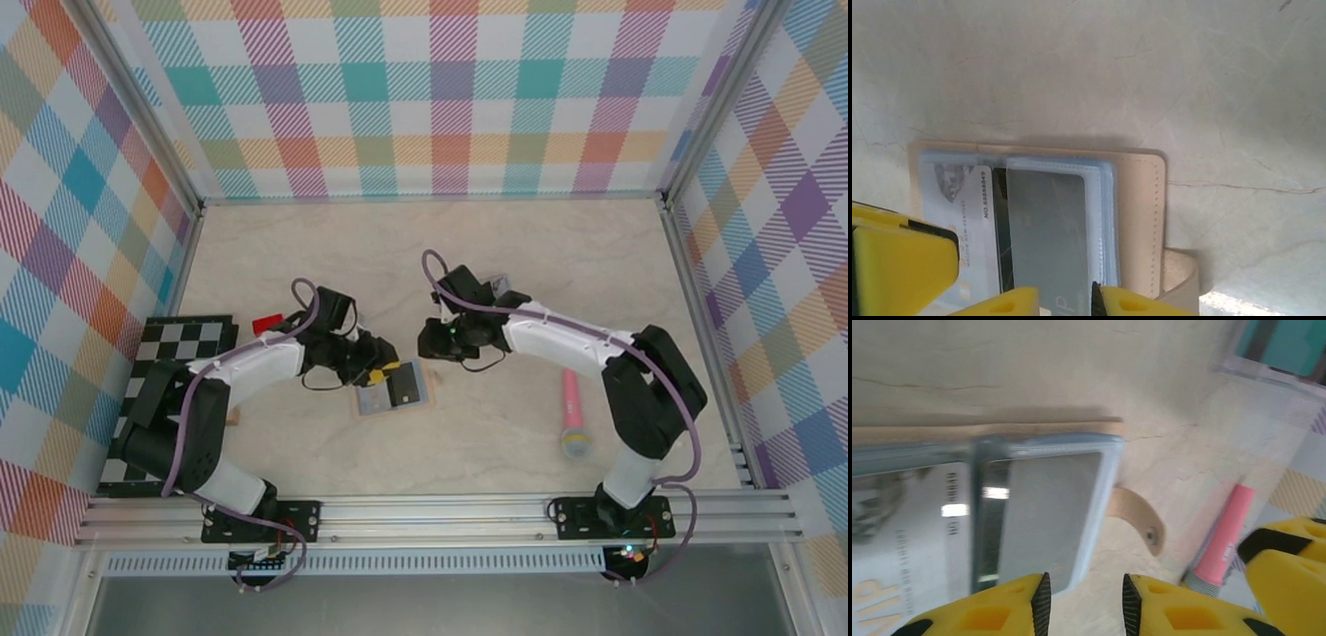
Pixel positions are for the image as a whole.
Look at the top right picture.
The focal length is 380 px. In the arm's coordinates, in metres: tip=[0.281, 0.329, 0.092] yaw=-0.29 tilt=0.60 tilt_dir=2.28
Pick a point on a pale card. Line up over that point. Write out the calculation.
Pale card: at (956, 221)
Where the gripper would land: (1157, 221)
Offset right in the picture ~ -0.112 m
Offset up in the picture ~ -0.015 m
Picture right, in the arm's axes = (cos(yaw), sin(yaw)) = (cos(-0.29), sin(-0.29)) = (0.958, -0.286)
Picture up, in the arm's axes = (-sin(yaw), cos(yaw)) = (0.286, 0.958)
Move = offset right * picture right + offset up * picture up = -0.112 * (0.958, -0.286) + (-0.015) * (0.286, 0.958) = (-0.112, 0.018) m
Goal = tip + move = (0.281, 0.329) + (-0.112, 0.018) = (0.169, 0.347) m
Length of the move = sqrt((-0.112)**2 + 0.018**2) = 0.113 m
Lined up to begin with (within 0.02 m)? 0.113 >= 0.02, so no
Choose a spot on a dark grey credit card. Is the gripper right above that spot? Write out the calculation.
Dark grey credit card: at (1051, 240)
Where the gripper would land: (1157, 221)
Offset right in the picture ~ -0.048 m
Offset up in the picture ~ -0.014 m
Picture right, in the arm's axes = (cos(yaw), sin(yaw)) = (cos(-0.29), sin(-0.29)) = (0.958, -0.286)
Picture up, in the arm's axes = (-sin(yaw), cos(yaw)) = (0.286, 0.958)
Move = offset right * picture right + offset up * picture up = -0.048 * (0.958, -0.286) + (-0.014) * (0.286, 0.958) = (-0.050, 0.000) m
Goal = tip + move = (0.281, 0.329) + (-0.050, 0.000) = (0.231, 0.329) m
Length of the move = sqrt((-0.050)**2 + 0.000**2) = 0.050 m
Lined up (within 0.02 m)? 0.050 >= 0.02, so no
